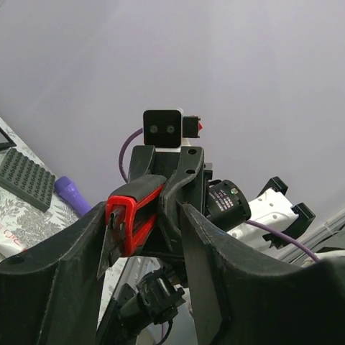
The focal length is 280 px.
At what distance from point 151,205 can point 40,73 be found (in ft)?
2.445

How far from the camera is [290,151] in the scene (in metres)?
0.751

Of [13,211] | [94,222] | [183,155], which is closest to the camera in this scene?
[94,222]

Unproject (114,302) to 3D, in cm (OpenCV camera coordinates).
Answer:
(-12.1, 27.1, 57.6)

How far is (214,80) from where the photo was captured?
73.0 cm

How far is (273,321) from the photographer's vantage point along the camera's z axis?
4.8cm

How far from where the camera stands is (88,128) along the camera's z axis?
30.38 inches

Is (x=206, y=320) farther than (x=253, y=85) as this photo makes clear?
No

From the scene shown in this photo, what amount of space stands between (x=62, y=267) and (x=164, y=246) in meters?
0.168

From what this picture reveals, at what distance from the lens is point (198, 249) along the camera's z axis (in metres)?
0.094

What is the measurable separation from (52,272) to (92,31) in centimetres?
79.5

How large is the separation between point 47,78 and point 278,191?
0.654m

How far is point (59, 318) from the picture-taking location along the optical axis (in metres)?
0.063

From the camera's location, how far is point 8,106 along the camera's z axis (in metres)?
0.771

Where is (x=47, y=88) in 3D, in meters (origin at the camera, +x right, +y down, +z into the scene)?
(-0.349, -0.236, 0.758)

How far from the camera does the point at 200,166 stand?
24.7cm

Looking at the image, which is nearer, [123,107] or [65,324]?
[65,324]
